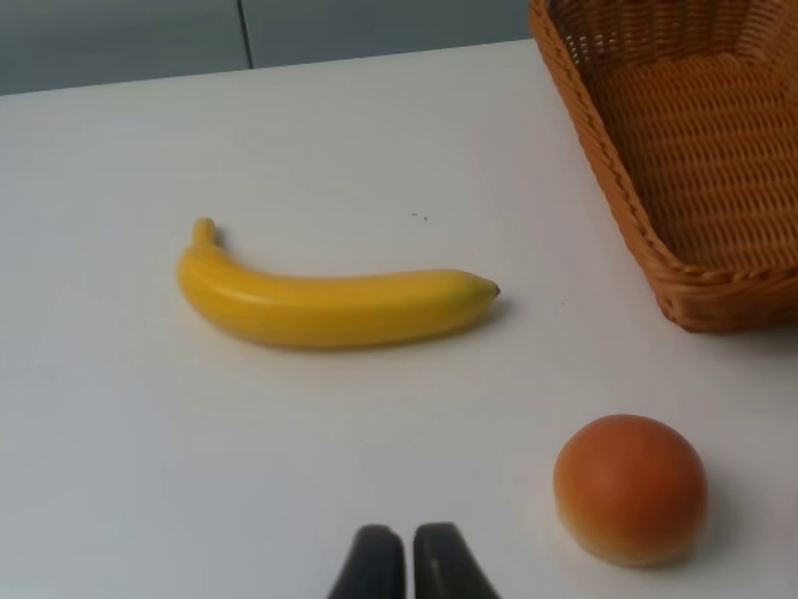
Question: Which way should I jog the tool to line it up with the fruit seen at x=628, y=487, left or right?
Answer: right

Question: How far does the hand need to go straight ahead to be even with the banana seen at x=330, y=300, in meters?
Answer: 0.327 m

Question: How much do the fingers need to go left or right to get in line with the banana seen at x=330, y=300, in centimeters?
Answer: 2.9 cm to the left

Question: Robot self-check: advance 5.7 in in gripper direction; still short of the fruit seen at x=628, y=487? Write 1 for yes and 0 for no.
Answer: 1

